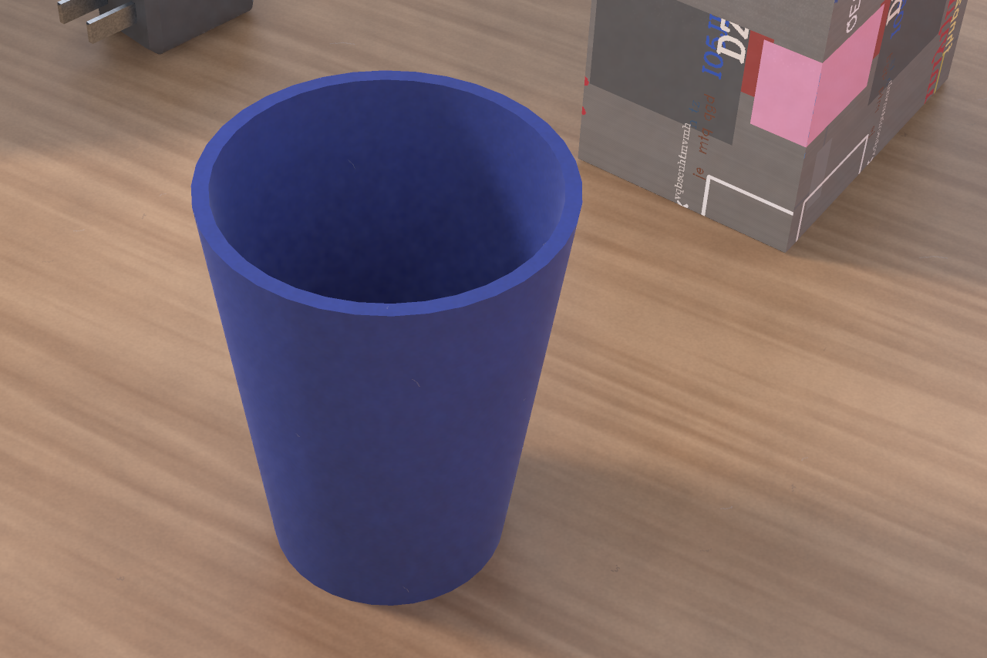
- farther target (pixel <422, 245>, the cup located at <377, 384>): pixel <422, 245>
- farther target (pixel <595, 135>, pixel <979, 514>): pixel <595, 135>
- farther target (pixel <904, 93>, pixel <530, 350>): pixel <904, 93>
- farther target (pixel <358, 558>, pixel <768, 229>): pixel <768, 229>
- distance between the cup located at <377, 384> and pixel <422, 245>: 6 cm
